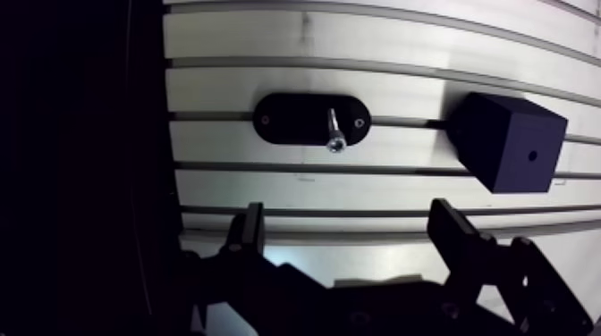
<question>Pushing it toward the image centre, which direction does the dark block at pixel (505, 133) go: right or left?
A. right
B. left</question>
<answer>B. left</answer>
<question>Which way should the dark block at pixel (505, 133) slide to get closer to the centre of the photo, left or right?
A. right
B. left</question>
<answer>B. left</answer>
